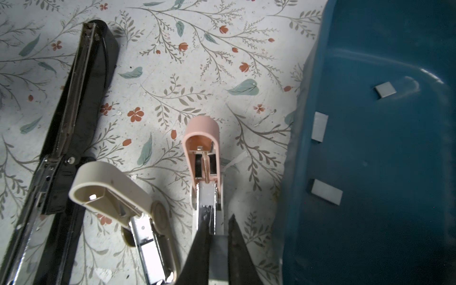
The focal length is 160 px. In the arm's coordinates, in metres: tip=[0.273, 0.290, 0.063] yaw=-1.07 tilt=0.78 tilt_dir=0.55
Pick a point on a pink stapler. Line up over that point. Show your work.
Pink stapler: pixel (202, 130)
Spot straight below the gripper: (219, 219)
Gap right in the picture ≈ -0.008 m
Gap up in the picture ≈ 0.051 m
Picture right, in the arm's axes = (cos(yaw), sin(yaw)) = (cos(-1.07), sin(-1.07)) = (0.480, -0.877)
Picture up, in the arm's axes = (-sin(yaw), cos(yaw)) = (0.877, 0.480)
Move = gap right · picture right + gap up · picture up = -0.008 · (0.480, -0.877) + 0.051 · (0.877, 0.480) = (0.041, 0.031) m
Target = tip + move = (0.273, 0.290) + (0.041, 0.031) = (0.314, 0.321) m
Distance to move = √(0.041² + 0.031²) = 0.051 m
Lined up already (within 0.02 m)? 0.051 ≥ 0.02, so no
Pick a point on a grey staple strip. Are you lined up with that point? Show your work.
Grey staple strip: pixel (218, 256)
Spot straight below the gripper: (219, 219)
Gap right in the picture ≈ 0.000 m
Gap up in the picture ≈ -0.012 m
Picture right, in the arm's axes = (cos(yaw), sin(yaw)) = (cos(-1.07), sin(-1.07)) = (0.480, -0.877)
Picture up, in the arm's axes = (-sin(yaw), cos(yaw)) = (0.877, 0.480)
Move = gap right · picture right + gap up · picture up = 0.000 · (0.480, -0.877) + (-0.012) · (0.877, 0.480) = (-0.011, -0.006) m
Target = tip + move = (0.273, 0.290) + (-0.011, -0.006) = (0.262, 0.284) m
Distance to move = √((-0.011)² + (-0.006)²) = 0.013 m
Lined up (within 0.02 m)? 0.013 < 0.02, so yes
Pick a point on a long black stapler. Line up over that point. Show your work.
Long black stapler: pixel (83, 98)
Spot straight below the gripper: (219, 219)
Gap right in the picture ≈ -0.129 m
Gap up in the picture ≈ 0.099 m
Picture right, in the arm's axes = (cos(yaw), sin(yaw)) = (cos(-1.07), sin(-1.07)) = (0.480, -0.877)
Picture up, in the arm's axes = (-sin(yaw), cos(yaw)) = (0.877, 0.480)
Move = gap right · picture right + gap up · picture up = -0.129 · (0.480, -0.877) + 0.099 · (0.877, 0.480) = (0.025, 0.161) m
Target = tip + move = (0.273, 0.290) + (0.025, 0.161) = (0.298, 0.451) m
Distance to move = √(0.025² + 0.161²) = 0.163 m
Lined up already (within 0.02 m)? 0.163 ≥ 0.02, so no
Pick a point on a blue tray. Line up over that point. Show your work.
Blue tray: pixel (370, 234)
Spot straight below the gripper: (219, 219)
Gap right in the picture ≈ 0.124 m
Gap up in the picture ≈ -0.012 m
Picture right, in the arm's axes = (cos(yaw), sin(yaw)) = (cos(-1.07), sin(-1.07)) = (0.480, -0.877)
Picture up, in the arm's axes = (-sin(yaw), cos(yaw)) = (0.877, 0.480)
Move = gap right · picture right + gap up · picture up = 0.124 · (0.480, -0.877) + (-0.012) · (0.877, 0.480) = (0.049, -0.115) m
Target = tip + move = (0.273, 0.290) + (0.049, -0.115) = (0.322, 0.175) m
Distance to move = √(0.049² + (-0.115)²) = 0.125 m
Lined up already (within 0.02 m)? 0.125 ≥ 0.02, so no
